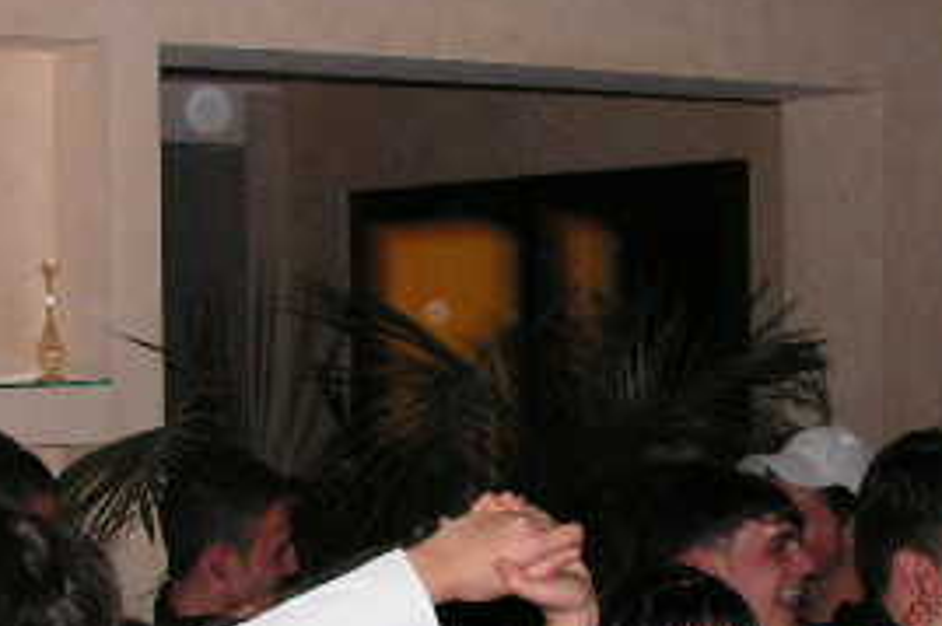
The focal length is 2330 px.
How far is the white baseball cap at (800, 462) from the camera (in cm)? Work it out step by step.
Edge pixels: (743, 463), (867, 468)
Real size ~ 19.3 cm
Apparent size = sqrt((867 - 743)**2 + (468 - 463)**2) = 124 px
Depth = focal length * real size / apparent size = 2330 * 19.3 / 124 = 362.7 cm
